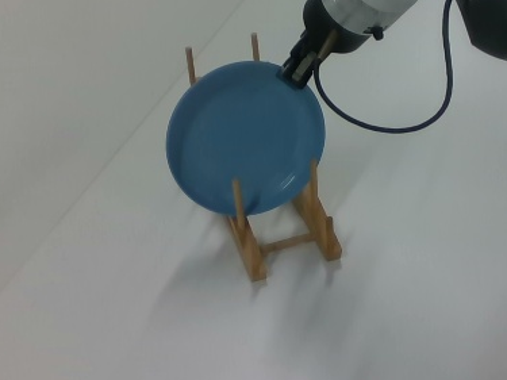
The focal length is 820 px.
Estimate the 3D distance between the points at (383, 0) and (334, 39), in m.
0.092
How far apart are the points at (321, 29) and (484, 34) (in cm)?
16.6
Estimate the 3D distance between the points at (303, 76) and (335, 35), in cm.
6.5
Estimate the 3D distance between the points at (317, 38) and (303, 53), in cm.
2.8
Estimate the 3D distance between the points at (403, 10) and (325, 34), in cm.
9.2
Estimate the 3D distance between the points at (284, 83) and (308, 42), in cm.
10.8
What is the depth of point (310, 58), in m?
0.865
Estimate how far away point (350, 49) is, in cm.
84.7
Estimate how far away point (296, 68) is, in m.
0.865
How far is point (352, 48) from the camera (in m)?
0.845
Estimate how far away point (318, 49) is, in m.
0.850
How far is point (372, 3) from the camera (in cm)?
75.3
